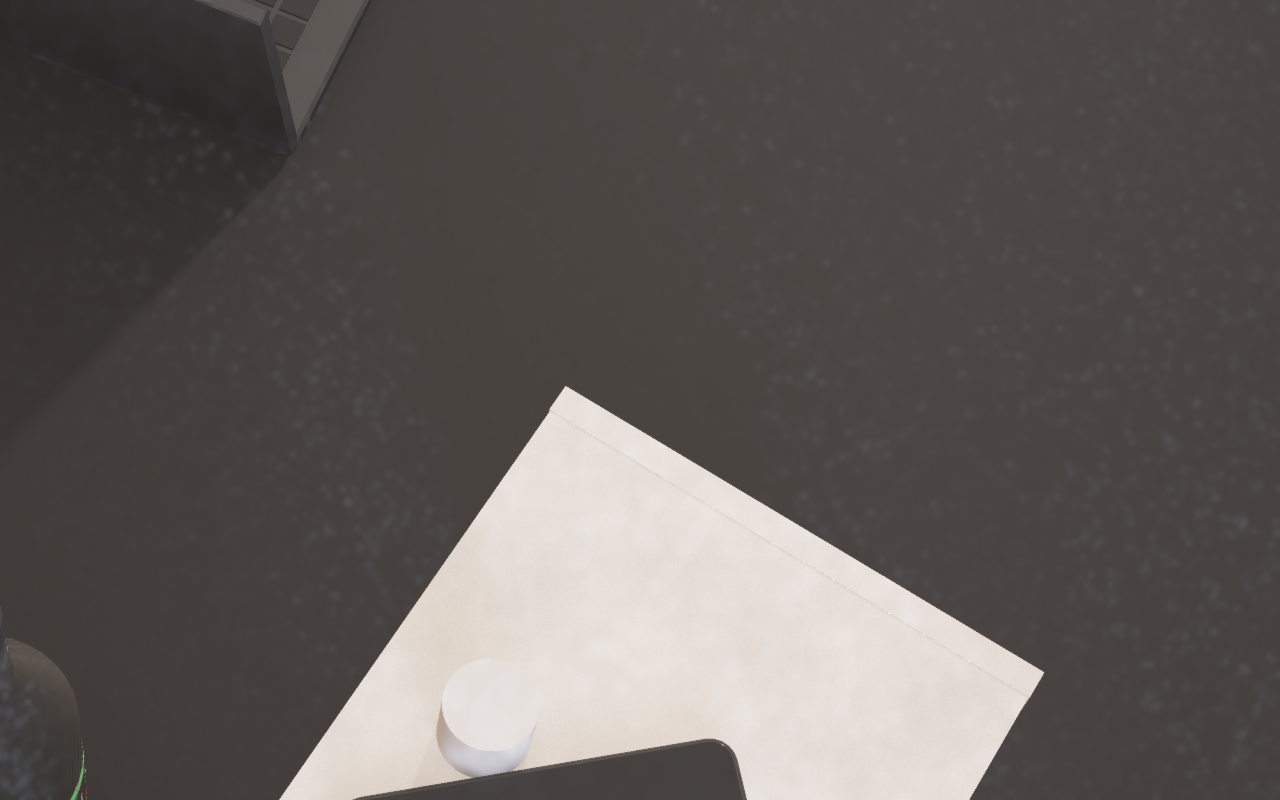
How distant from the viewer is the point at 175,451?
1.466 metres

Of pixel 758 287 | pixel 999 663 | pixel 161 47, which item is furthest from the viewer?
pixel 758 287

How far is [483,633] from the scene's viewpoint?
1162 mm

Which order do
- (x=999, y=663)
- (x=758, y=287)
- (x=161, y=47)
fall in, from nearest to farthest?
(x=999, y=663)
(x=161, y=47)
(x=758, y=287)

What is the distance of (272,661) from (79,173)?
0.892 ft

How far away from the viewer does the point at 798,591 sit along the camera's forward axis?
3.890ft

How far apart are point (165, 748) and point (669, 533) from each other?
0.328 m

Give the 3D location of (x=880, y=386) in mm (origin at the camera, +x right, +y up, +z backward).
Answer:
(118, 7, -1528)

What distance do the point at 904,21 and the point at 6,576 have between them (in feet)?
1.797

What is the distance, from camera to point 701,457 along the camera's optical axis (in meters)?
1.499

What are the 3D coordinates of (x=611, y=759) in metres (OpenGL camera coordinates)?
(-0.010, -0.132, -1.138)

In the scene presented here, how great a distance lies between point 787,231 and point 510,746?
508mm

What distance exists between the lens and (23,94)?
5.046 feet

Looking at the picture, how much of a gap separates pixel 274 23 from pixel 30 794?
505 millimetres

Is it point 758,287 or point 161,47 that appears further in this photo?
point 758,287

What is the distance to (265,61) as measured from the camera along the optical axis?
139.7cm

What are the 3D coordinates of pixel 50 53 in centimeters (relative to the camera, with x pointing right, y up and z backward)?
(-29.0, 17.1, -152.9)

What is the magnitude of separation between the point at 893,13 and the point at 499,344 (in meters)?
0.289

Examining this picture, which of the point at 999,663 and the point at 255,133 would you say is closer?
the point at 999,663

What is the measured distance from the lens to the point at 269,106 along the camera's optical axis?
146.6 centimetres

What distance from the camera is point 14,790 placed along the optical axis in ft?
3.880

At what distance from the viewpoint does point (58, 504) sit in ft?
4.746
